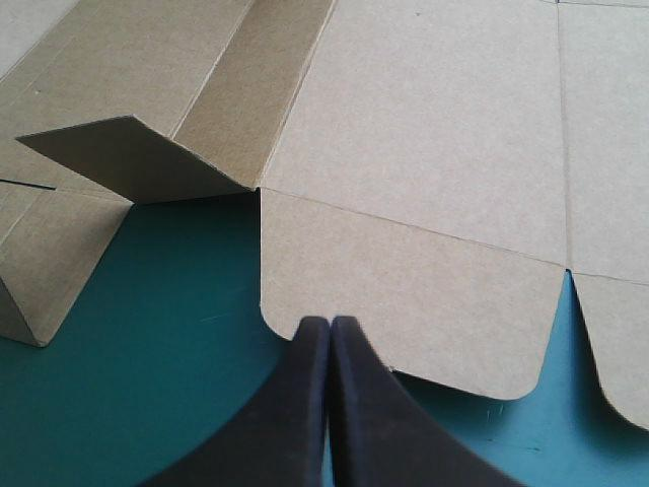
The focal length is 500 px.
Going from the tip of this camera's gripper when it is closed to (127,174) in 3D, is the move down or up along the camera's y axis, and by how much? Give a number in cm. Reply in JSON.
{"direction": "up", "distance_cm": 5.8}

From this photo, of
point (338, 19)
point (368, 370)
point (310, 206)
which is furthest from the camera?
point (338, 19)

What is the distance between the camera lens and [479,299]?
27.2 cm

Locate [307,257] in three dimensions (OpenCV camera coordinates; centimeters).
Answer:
(-0.9, 2.2, 29.0)

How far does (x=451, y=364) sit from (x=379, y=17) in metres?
0.317

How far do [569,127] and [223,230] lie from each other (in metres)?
0.244

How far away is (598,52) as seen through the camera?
1.286ft

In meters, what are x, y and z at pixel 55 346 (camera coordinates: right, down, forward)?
(-0.146, 0.069, 0.276)

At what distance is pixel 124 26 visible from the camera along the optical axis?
17.96 inches

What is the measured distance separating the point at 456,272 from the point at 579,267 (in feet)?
0.220

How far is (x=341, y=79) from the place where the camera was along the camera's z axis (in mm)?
397

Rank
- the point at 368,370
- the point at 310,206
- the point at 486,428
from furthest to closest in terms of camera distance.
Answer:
the point at 310,206 → the point at 486,428 → the point at 368,370

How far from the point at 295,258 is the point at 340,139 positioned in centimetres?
10.7

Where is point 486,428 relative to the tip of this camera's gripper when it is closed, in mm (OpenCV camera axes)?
(74, 65, 112)

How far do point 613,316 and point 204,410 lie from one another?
0.214 m

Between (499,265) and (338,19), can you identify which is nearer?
(499,265)

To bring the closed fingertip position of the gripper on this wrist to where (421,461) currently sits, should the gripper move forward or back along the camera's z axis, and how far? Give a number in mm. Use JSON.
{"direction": "back", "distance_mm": 57}

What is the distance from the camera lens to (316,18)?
43.8cm

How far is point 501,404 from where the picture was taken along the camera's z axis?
241mm

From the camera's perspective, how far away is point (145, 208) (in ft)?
1.085

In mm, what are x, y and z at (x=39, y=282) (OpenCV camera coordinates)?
(-168, 37, 299)

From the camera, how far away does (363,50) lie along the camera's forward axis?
418 millimetres

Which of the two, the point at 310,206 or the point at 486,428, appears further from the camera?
the point at 310,206

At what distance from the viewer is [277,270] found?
0.280 m

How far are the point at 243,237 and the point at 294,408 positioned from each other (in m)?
0.237

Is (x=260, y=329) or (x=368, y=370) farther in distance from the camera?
(x=260, y=329)

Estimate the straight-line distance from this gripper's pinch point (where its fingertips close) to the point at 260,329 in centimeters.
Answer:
15.7
